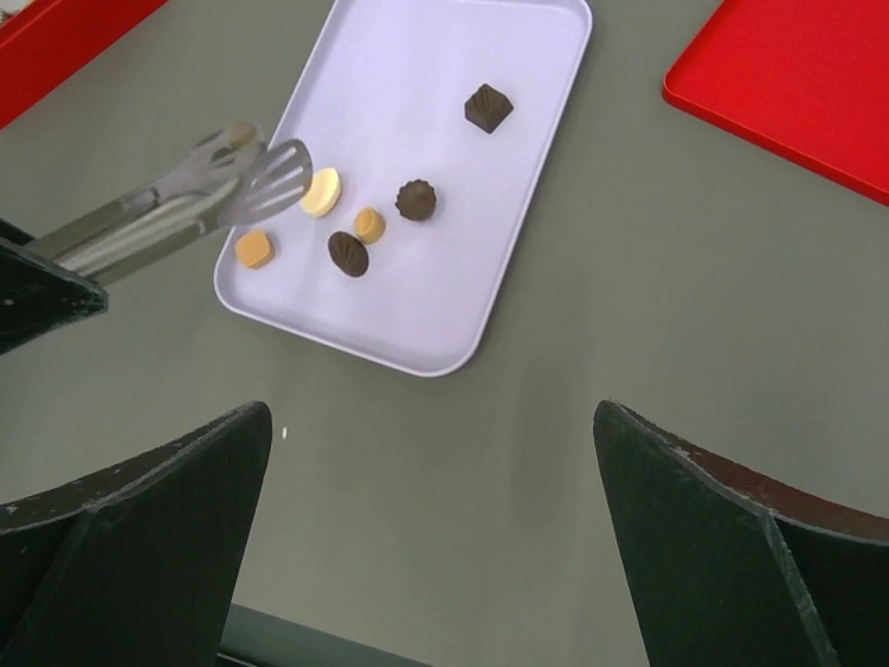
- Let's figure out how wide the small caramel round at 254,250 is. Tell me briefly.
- 3.0 centimeters
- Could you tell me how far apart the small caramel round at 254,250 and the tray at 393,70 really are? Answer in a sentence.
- It's about 18.3 centimeters.
